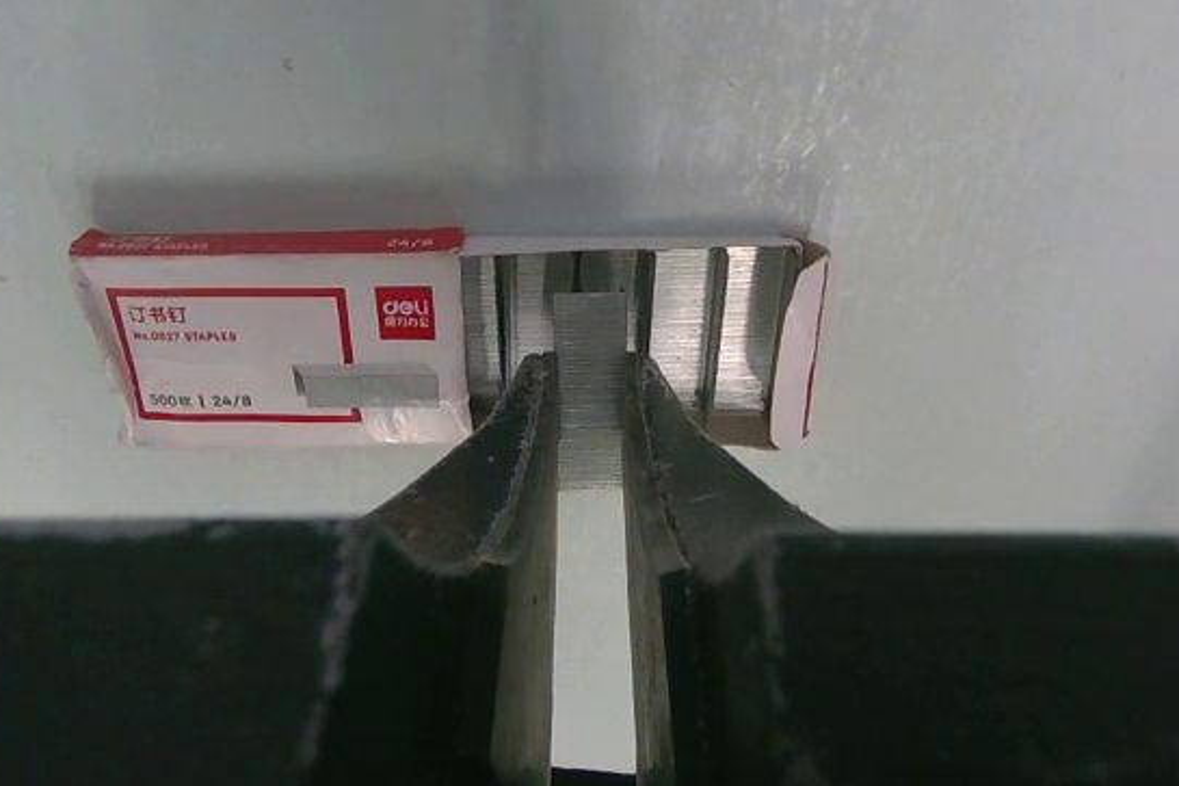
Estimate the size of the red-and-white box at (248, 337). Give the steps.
Actual span ~ 6.4 cm
Edge pixels: (101, 338), (462, 336)
Apparent span = sqrt((462 - 101)**2 + (338 - 336)**2) = 361 px
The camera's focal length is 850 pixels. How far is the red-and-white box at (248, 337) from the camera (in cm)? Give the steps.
Distance = focal length * actual span / apparent span = 850 * 6.4 / 361 = 15.1 cm
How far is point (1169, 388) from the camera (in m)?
0.164
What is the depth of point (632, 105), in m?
0.144
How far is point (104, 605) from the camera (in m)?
0.032
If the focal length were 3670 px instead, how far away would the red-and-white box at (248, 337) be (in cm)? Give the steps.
Distance = focal length * actual span / apparent span = 3670 * 6.4 / 361 = 65.1 cm
